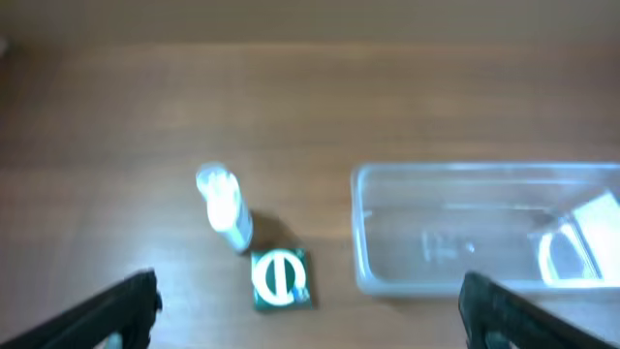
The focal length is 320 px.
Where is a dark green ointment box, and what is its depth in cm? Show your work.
Location: (281, 281)
Opposite edges: (278, 249), (283, 308)
Size in pixels = √((283 − 278)² + (308 − 249)²) = 59 px
Real size ≈ 6.4 cm
Depth = focal length × real size / size in pixels = 320 × 6.4 / 59 = 34.7 cm
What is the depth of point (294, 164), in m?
0.458
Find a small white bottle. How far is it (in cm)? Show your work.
Location: (229, 214)
Opposite edges: (207, 214), (242, 200)
Size in pixels = √((242 − 207)² + (214 − 200)²) = 38 px
Real size ≈ 3.8 cm
Depth = focal length × real size / size in pixels = 320 × 3.8 / 38 = 32.0 cm
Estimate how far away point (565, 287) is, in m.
0.373
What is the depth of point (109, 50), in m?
0.579
